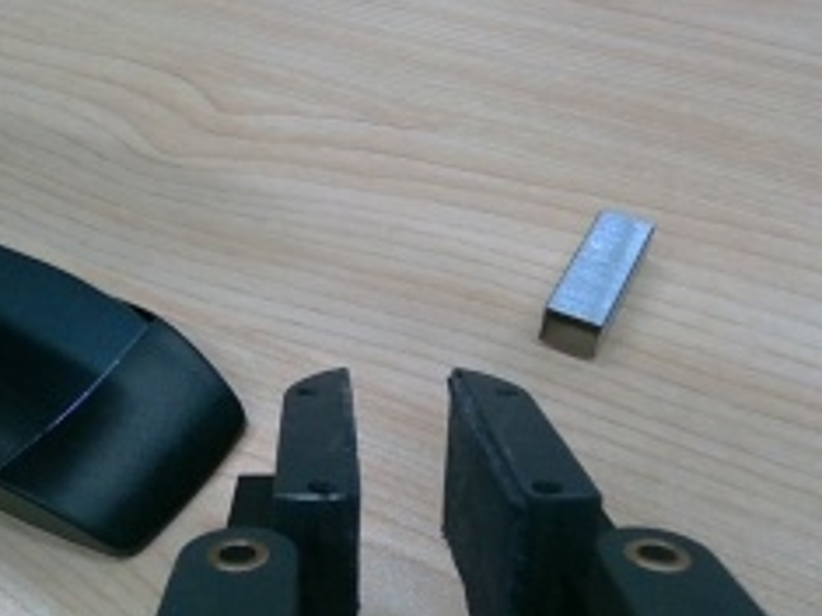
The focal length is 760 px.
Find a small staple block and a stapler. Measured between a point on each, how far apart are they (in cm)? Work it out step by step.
Small staple block: at (585, 302), depth ≈ 15.8 cm
Stapler: at (54, 397), depth ≈ 14.8 cm
Difference across the image ≈ 10.9 cm
Depth difference = 15.8 − 14.8 = 1.0 cm
Total distance = √(difference across the image² + depth difference²) = √(10.9² + 1.0²) = 10.9 cm
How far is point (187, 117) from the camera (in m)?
0.23
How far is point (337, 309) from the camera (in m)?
0.18
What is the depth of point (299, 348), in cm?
17.0
